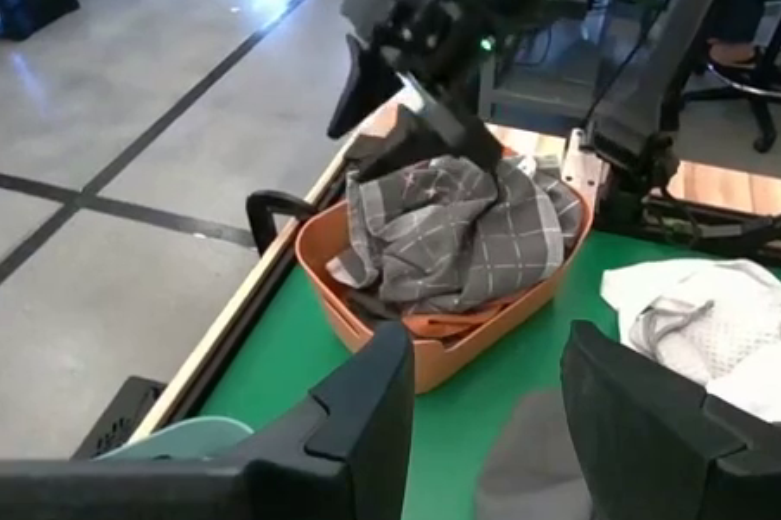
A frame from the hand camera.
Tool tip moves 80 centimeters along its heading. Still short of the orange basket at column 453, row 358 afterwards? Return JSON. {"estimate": false}
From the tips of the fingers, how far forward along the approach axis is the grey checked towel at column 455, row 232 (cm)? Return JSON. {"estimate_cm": 37.9}
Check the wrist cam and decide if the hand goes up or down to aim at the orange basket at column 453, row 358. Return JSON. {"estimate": "down"}
